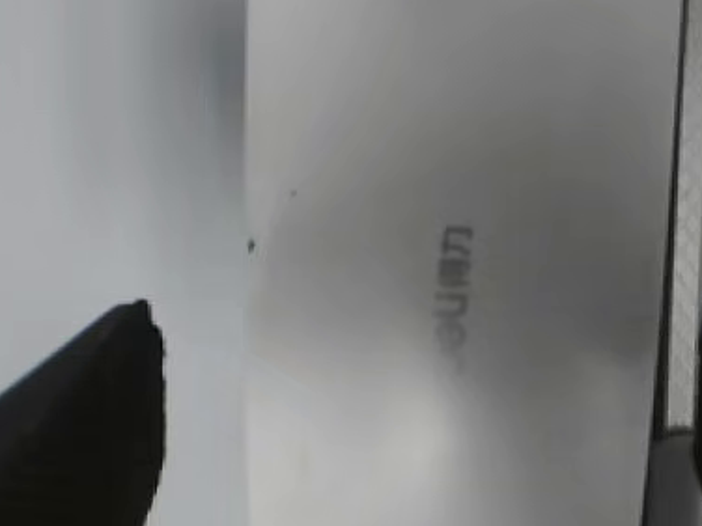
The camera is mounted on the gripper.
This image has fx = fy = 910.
(1) How much farther into the scene does point (x=191, y=357) lie than point (x=260, y=88) (centimetres)? Digits only.
Solution: 4.4
(2) Estimate depth: point (x=297, y=69). Report lengths in centimetres. Digits only.
Solution: 13.4
(3) Distance of point (x=680, y=256) from the lens (centimetres)? Digits only.
Solution: 16.2
